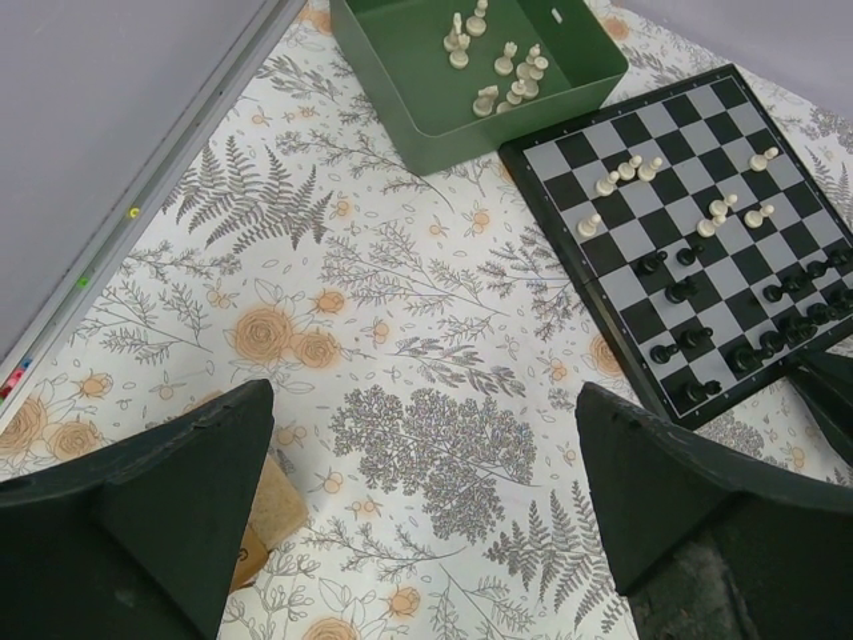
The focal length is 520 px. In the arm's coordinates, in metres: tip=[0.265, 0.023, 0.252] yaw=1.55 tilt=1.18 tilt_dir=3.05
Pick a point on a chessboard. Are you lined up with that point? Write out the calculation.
Chessboard: pixel (771, 294)
Where the gripper would land, going straight down: (370, 452)
Gap right in the image ≈ 0.341 m
Gap up in the image ≈ 0.139 m
Image right, in the arm's axes = (cos(yaw), sin(yaw)) = (cos(1.55), sin(1.55)) = (0.021, 1.000)
Image up, in the arm's axes = (-sin(yaw), cos(yaw)) = (-1.000, 0.021)
Move = gap right × image right + gap up × image up = 0.341 × (0.021, 1.000) + 0.139 × (-1.000, 0.021) = (-0.132, 0.344) m
Target = tip + move = (0.265, 0.023) + (-0.132, 0.344) = (0.133, 0.367) m
Distance to move = √((-0.132)² + 0.344²) = 0.368 m
Lined up (within 0.02 m)? 0.368 ≥ 0.02, so no
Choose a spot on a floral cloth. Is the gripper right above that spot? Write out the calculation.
Floral cloth: pixel (428, 346)
Where the gripper would land, going straight down: (370, 452)
Gap right in the image ≈ 0.041 m
Gap up in the image ≈ 0.082 m
Image right, in the arm's axes = (cos(yaw), sin(yaw)) = (cos(1.55), sin(1.55)) = (0.021, 1.000)
Image up, in the arm's axes = (-sin(yaw), cos(yaw)) = (-1.000, 0.021)
Move = gap right × image right + gap up × image up = 0.041 × (0.021, 1.000) + 0.082 × (-1.000, 0.021) = (-0.081, 0.043) m
Target = tip + move = (0.265, 0.023) + (-0.081, 0.043) = (0.184, 0.066) m
Distance to move = √((-0.081)² + 0.043²) = 0.092 m
Lined up (within 0.02 m)? 0.092 ≥ 0.02, so no
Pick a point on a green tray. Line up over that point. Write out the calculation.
Green tray: pixel (389, 39)
Where the gripper would land, going straight down: (370, 452)
Gap right in the image ≈ 0.001 m
Gap up in the image ≈ 0.373 m
Image right, in the arm's axes = (cos(yaw), sin(yaw)) = (cos(1.55), sin(1.55)) = (0.021, 1.000)
Image up, in the arm's axes = (-sin(yaw), cos(yaw)) = (-1.000, 0.021)
Move = gap right × image right + gap up × image up = 0.001 × (0.021, 1.000) + 0.373 × (-1.000, 0.021) = (-0.373, 0.009) m
Target = tip + move = (0.265, 0.023) + (-0.373, 0.009) = (-0.108, 0.032) m
Distance to move = √((-0.373)² + 0.009²) = 0.373 m
Lined up to begin with (within 0.02 m)? 0.373 ≥ 0.02, so no
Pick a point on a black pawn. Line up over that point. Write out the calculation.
Black pawn: pixel (661, 354)
Where the gripper would land, going straight down: (370, 452)
Gap right in the image ≈ 0.228 m
Gap up in the image ≈ 0.080 m
Image right, in the arm's axes = (cos(yaw), sin(yaw)) = (cos(1.55), sin(1.55)) = (0.021, 1.000)
Image up, in the arm's axes = (-sin(yaw), cos(yaw)) = (-1.000, 0.021)
Move = gap right × image right + gap up × image up = 0.228 × (0.021, 1.000) + 0.080 × (-1.000, 0.021) = (-0.075, 0.230) m
Target = tip + move = (0.265, 0.023) + (-0.075, 0.230) = (0.190, 0.253) m
Distance to move = √((-0.075)² + 0.230²) = 0.242 m
Lined up to begin with (within 0.02 m)? 0.242 ≥ 0.02, so no
